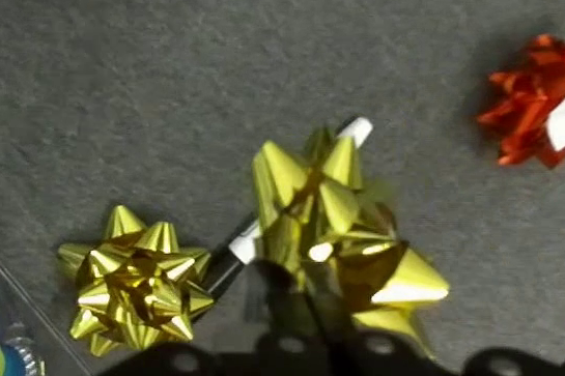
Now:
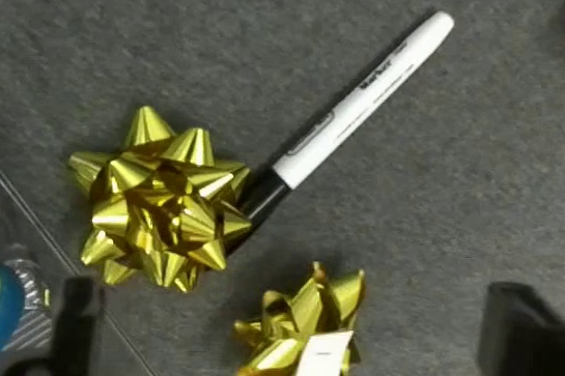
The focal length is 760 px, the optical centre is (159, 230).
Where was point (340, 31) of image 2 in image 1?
[277, 134]
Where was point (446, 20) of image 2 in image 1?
[365, 122]
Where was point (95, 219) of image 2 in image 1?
[81, 299]
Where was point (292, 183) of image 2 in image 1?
[245, 260]
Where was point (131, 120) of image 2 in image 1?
[107, 217]
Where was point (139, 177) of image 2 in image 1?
[116, 264]
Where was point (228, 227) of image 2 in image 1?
[194, 303]
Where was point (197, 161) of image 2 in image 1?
[165, 249]
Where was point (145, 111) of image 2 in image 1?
[119, 209]
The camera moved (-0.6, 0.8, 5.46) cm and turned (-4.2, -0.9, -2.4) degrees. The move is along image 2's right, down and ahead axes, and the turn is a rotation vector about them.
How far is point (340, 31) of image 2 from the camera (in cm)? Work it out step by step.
In image 1: (277, 134)
Lens distortion: small
Without the rotation = (277, 134) rotated by (4.2, 0.9, 2.4) degrees = (296, 82)
Disparity in y = 82 - 31 = 51 px
Pixels from centre = 82 - 230 = -148 px
Depth = (focal length × move down - pixels from centre × move ahead) / disparity = (760 × 0.8 - (-148) × 5.46) / 51 = (608 - (-808.08)) / 51 = 1416.08 / 51 = 27.8 cm
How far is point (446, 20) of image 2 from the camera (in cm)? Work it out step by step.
In image 1: (365, 122)
Lens distortion: small
Without the rotation = (365, 122) rotated by (4.2, 0.9, 2.4) degrees = (386, 73)
Disparity in x = 386 - 446 = -60 px
Pixels from centre = 386 - 159 = 227 px
Depth = (focal length × move right - pixels from centre × move ahead) / disparity = (760 × (-0.6) - 227 × 5.46) / (-60) = (-456 - 1239.42) / (-60) = -1695.42 / (-60) = 28.3 cm
